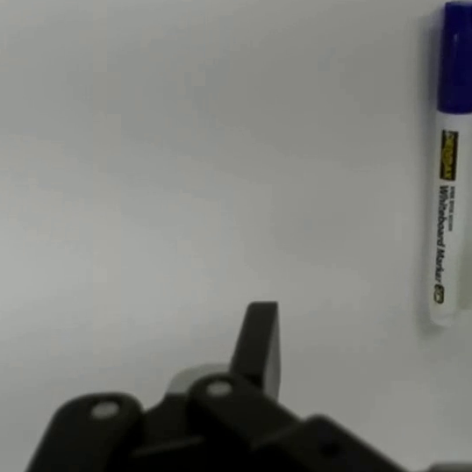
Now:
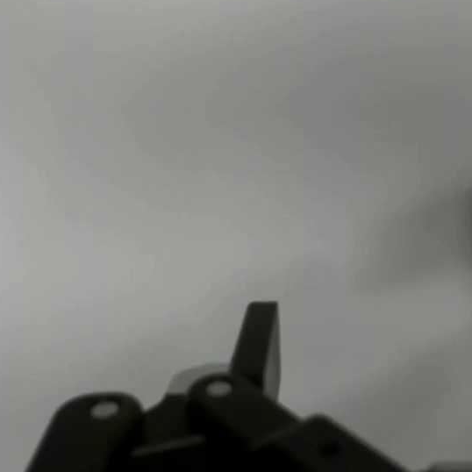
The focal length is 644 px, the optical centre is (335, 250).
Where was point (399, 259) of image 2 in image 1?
[357, 69]
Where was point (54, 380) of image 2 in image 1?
[62, 135]
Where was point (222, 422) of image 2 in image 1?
on the gripper
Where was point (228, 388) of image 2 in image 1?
on the gripper
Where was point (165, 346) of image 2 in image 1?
[157, 118]
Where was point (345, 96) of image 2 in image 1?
out of view
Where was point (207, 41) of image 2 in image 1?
out of view
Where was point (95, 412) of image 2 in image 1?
on the gripper
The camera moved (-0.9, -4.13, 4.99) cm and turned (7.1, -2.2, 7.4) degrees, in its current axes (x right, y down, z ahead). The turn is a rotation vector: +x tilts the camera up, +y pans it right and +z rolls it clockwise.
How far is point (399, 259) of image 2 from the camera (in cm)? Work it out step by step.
In image 1: (357, 69)
Lens distortion: small
With the camera's turn undone = (357, 69) rotated by (-7.1, 2.2, -7.4) degrees = (363, 149)
Shift in y = 149 - 259 = -110 px
Pixels from centre = 149 - 250 = -101 px
Depth = (focal length * move down - pixels from centre * move ahead) / shift = (644 * (-4.13) - (-101) * 4.99) / (-110) = (-2659.72 - (-503.99)) / (-110) = -2155.73 / (-110) = 19.6 cm
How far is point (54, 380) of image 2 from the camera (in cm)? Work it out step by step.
In image 1: (62, 135)
Lens distortion: small
With the camera's turn undone = (62, 135) rotated by (-7.1, 2.2, -7.4) degrees = (86, 250)
Shift in y = 250 - 380 = -130 px
Pixels from centre = 250 - 250 = 0 px
Depth = (focal length * move down - pixels from centre * move ahead) / shift = (644 * (-4.13) - 0 * 4.99) / (-130) = (-2659.72 - 0) / (-130) = -2659.72 / (-130) = 20.5 cm
